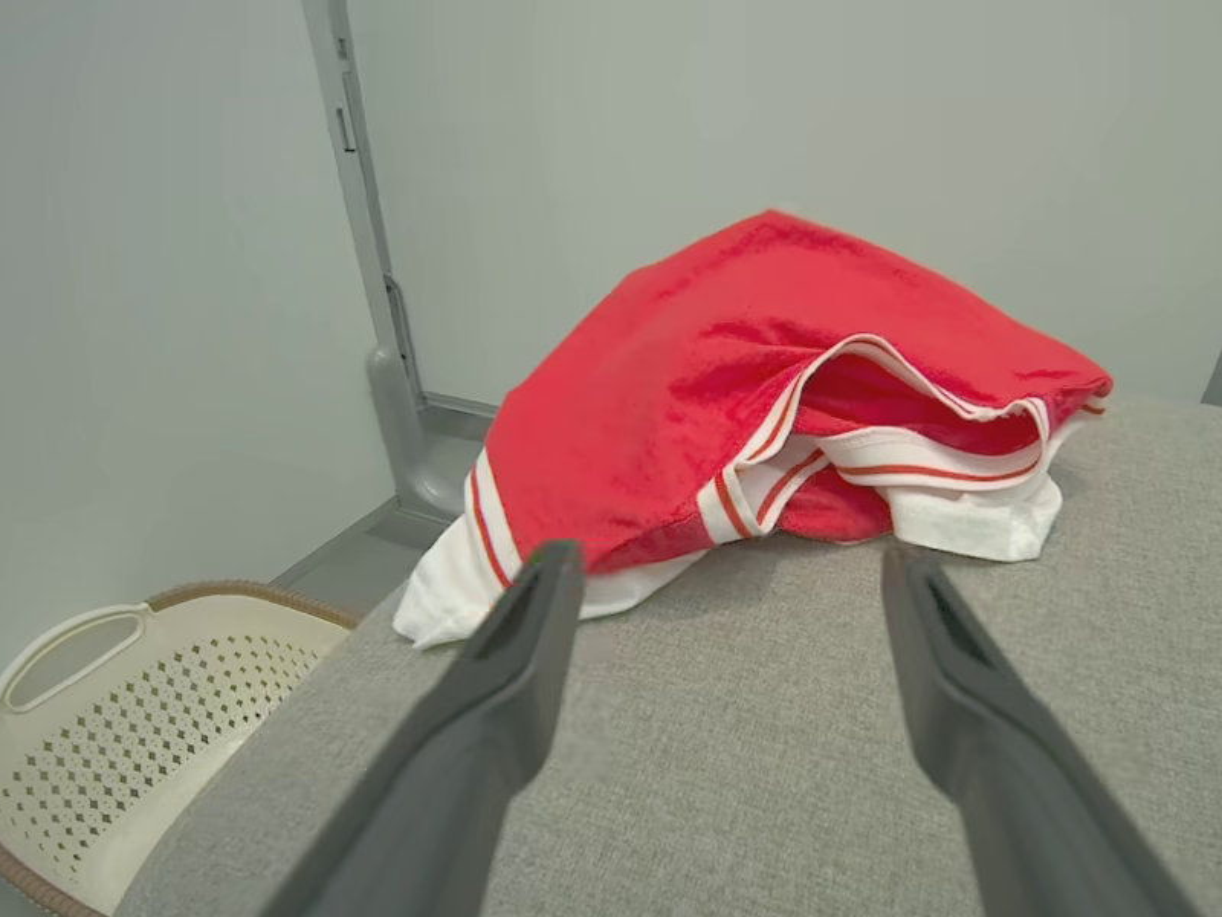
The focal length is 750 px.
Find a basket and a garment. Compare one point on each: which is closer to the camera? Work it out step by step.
Basket: pixel (115, 720), depth ≈ 60.4 cm
Garment: pixel (726, 384), depth ≈ 29.6 cm
Depths: 29.6 < 60.4
Closer: garment
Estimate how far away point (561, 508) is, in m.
0.271
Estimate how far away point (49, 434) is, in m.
0.503
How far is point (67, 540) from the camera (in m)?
0.534
